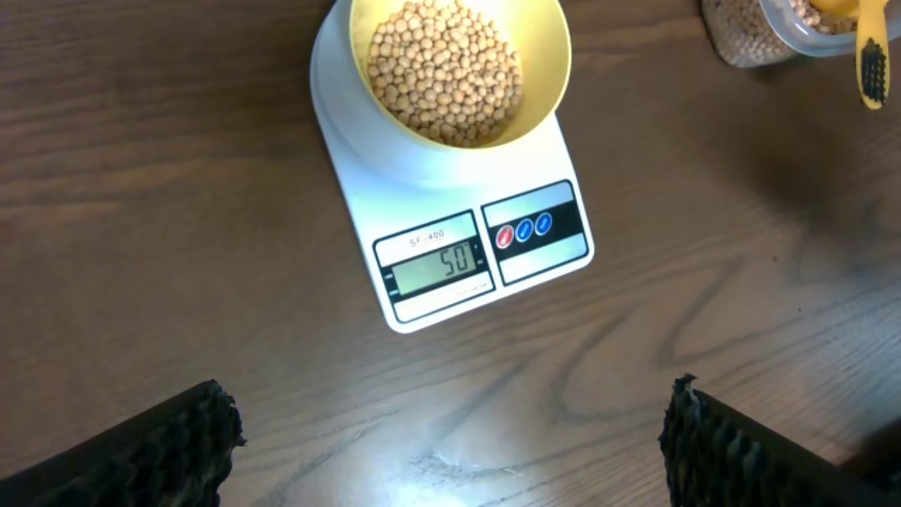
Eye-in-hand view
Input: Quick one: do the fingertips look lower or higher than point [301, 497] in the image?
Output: Higher.
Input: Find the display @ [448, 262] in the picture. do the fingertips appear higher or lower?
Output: Lower.
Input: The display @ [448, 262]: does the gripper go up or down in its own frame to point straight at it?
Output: Down.
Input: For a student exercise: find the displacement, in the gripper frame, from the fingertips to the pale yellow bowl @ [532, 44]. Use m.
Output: Right: 0.047 m, then up: 0.065 m, then forward: 0.229 m.
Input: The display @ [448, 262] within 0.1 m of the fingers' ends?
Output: No.
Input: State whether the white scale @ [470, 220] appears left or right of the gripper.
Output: Right.
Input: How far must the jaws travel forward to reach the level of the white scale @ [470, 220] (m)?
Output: Approximately 0.203 m.
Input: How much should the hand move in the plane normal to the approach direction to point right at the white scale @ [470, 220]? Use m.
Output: Right: 0.011 m, then down: 0.038 m.
